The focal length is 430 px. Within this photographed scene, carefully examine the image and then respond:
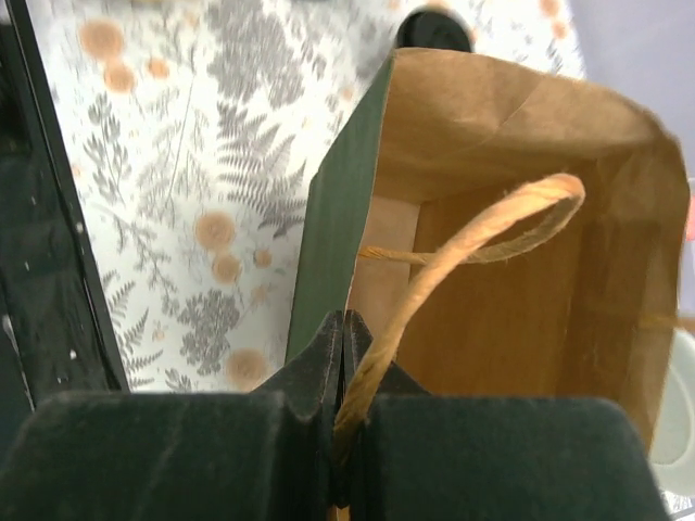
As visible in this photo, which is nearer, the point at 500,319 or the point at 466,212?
the point at 500,319

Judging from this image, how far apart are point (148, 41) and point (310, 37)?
175 millimetres

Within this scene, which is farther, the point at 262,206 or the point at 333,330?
the point at 262,206

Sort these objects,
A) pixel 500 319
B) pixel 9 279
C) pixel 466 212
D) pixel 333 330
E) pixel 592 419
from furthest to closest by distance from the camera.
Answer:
pixel 9 279, pixel 466 212, pixel 500 319, pixel 333 330, pixel 592 419

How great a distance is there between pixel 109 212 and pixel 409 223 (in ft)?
0.943

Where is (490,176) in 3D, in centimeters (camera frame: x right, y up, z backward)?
(7.9, 4.9, -23.6)

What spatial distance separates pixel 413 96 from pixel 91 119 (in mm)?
371

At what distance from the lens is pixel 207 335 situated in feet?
1.419

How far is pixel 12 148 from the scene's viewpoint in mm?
386

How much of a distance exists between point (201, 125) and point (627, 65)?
1.977 ft

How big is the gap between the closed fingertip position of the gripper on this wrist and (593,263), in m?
0.121

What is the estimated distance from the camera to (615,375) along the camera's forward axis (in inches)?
6.94

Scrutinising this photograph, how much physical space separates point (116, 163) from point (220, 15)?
0.198 m

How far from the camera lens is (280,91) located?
0.477 meters

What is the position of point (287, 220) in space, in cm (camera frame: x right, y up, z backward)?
(-6.7, 4.9, -46.9)

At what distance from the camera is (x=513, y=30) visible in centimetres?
60.2

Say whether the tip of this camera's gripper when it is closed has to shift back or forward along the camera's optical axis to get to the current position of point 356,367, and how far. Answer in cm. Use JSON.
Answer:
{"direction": "back", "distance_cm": 5.7}

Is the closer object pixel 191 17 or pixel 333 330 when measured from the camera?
pixel 333 330

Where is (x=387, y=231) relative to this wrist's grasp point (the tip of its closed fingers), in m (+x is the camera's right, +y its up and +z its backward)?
(0.035, 0.048, -0.214)

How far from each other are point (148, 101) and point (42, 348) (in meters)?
0.257

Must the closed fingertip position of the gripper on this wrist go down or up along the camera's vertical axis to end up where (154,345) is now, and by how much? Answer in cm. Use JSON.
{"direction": "down", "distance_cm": 6.0}

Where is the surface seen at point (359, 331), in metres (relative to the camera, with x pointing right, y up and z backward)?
(0.003, -0.019, -0.120)

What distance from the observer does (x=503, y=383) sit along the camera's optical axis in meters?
0.241

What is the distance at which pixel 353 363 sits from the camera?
95 mm

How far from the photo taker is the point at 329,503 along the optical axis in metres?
0.074

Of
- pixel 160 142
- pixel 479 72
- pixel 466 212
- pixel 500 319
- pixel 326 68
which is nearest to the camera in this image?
pixel 479 72

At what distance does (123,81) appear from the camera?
1.382ft
